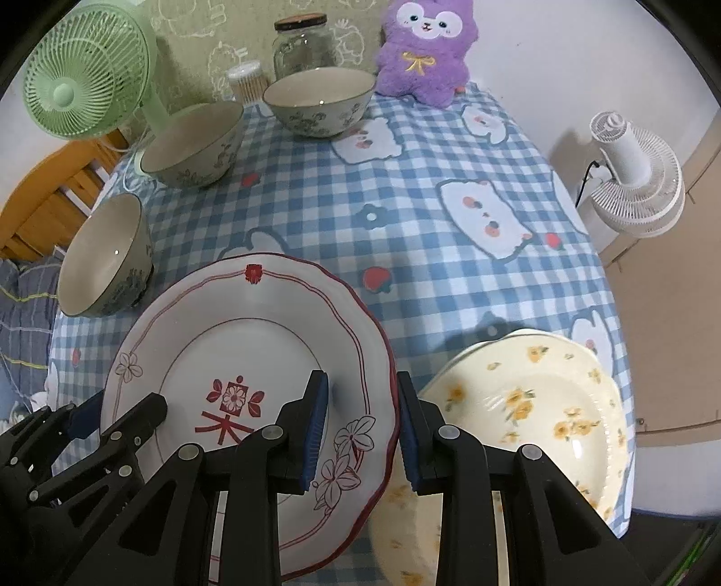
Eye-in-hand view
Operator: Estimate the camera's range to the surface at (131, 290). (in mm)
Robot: 178 millimeters
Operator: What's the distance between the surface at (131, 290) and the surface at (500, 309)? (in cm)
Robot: 31 centimeters
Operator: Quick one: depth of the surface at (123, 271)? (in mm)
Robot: 156 millimeters
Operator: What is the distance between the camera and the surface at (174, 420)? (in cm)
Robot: 13 centimeters
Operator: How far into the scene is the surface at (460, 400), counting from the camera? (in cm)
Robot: 14 centimeters
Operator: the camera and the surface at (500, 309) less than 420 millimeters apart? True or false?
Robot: true
